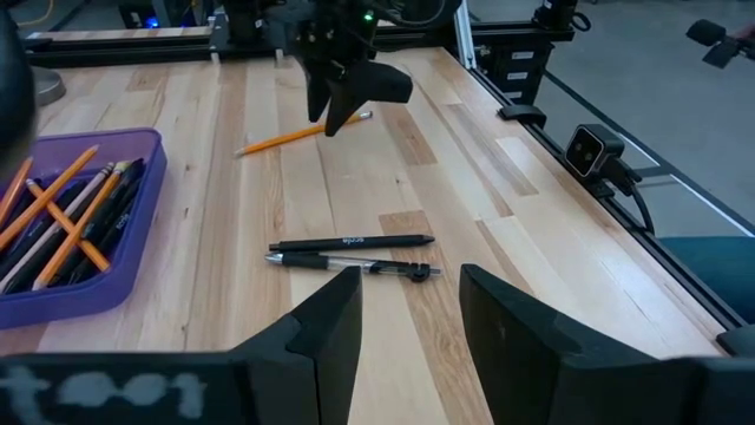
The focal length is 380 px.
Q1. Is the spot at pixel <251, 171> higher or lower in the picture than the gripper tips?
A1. The spot at pixel <251, 171> is higher in the picture.

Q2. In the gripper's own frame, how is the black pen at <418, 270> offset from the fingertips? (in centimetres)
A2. Shift 2.0 cm right, 9.3 cm down and 18.3 cm forward.

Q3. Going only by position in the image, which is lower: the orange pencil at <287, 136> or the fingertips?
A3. In the image, the fingertips appear lower than the orange pencil at <287, 136>.

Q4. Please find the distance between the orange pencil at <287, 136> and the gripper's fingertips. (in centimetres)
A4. I'd put it at 39.6 cm.

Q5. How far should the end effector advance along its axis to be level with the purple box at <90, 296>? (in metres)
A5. The purple box at <90, 296>: 0.134 m.

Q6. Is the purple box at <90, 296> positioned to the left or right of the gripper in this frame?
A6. Left, as far as I can tell.

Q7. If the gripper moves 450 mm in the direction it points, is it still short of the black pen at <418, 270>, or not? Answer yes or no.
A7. No

